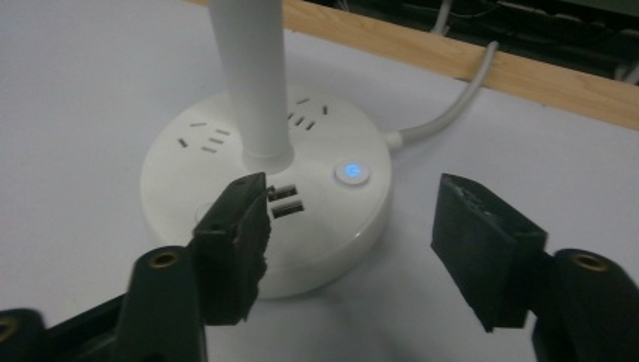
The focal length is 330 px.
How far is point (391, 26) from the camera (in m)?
0.336
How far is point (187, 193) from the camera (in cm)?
13.9
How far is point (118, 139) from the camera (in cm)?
19.9
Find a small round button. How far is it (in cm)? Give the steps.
Location: (351, 169)
Endpoints: (335, 172), (369, 172)
Size in pixels = 369 - 335 = 34 px
Real size ≈ 1.6 cm
Depth = focal length · real size / size in pixels = 330 · 1.6 / 34 = 15.5 cm
